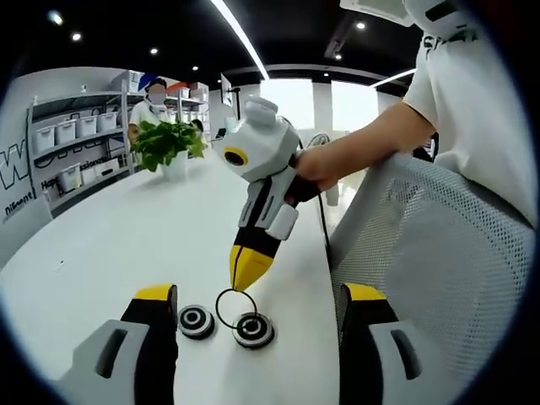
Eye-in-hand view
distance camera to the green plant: 0.65 m
